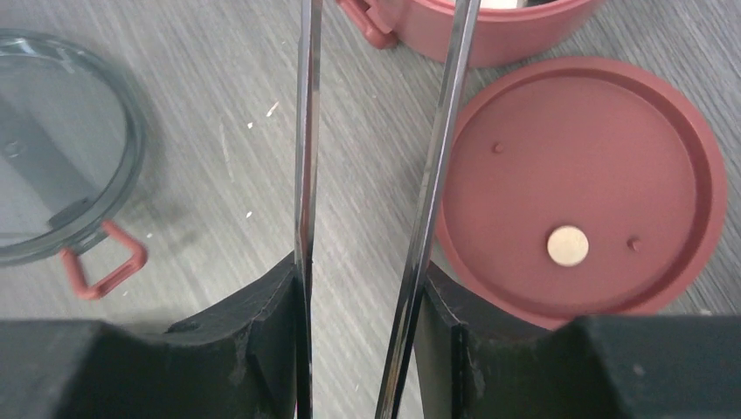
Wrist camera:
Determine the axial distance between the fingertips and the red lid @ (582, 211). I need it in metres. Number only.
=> 0.051
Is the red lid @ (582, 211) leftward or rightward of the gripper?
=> right
